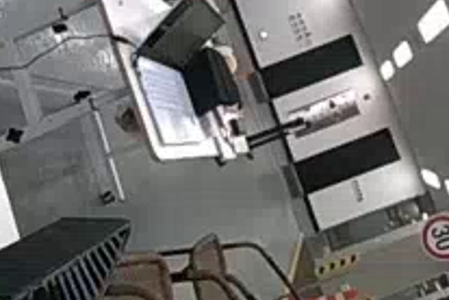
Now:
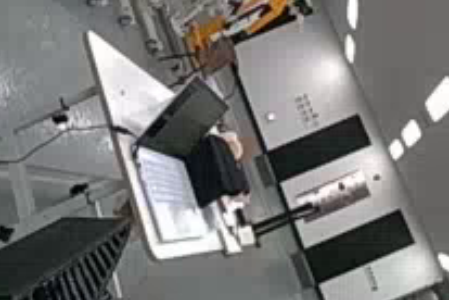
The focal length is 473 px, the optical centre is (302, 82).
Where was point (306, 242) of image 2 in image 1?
[296, 156]
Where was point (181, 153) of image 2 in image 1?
[178, 64]
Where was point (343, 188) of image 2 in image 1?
[334, 105]
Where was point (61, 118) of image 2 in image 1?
[61, 27]
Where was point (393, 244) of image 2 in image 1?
[379, 159]
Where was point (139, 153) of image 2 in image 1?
[139, 62]
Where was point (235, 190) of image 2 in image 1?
[230, 101]
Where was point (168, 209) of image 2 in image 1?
[167, 116]
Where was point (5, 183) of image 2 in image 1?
[7, 91]
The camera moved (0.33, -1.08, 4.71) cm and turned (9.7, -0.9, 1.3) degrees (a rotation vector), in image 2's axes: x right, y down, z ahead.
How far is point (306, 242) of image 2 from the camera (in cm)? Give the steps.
In image 1: (296, 156)
Lens distortion: small
Without the rotation = (296, 156) rotated by (-9.7, 0.9, -1.3) degrees = (306, 241)
Disparity in y = 241 - 242 = -1 px, too small to triangulate
Depth ≈ 825.7 cm
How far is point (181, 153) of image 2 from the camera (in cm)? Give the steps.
In image 1: (178, 64)
Lens distortion: small
Without the rotation = (178, 64) rotated by (-9.7, 0.9, -1.3) degrees = (185, 147)
Disparity in y = 147 - 153 = -6 px, too small to triangulate
Depth ≈ 142.4 cm
